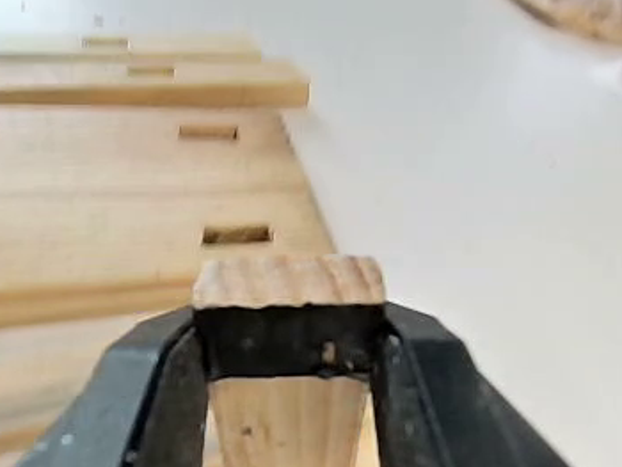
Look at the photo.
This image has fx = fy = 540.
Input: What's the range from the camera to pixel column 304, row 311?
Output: 88 mm.
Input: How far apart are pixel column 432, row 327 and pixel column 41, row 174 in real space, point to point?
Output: 213 mm.
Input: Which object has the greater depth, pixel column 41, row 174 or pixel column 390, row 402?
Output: Pixel column 41, row 174.
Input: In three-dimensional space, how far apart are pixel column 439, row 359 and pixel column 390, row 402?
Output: 14 mm.
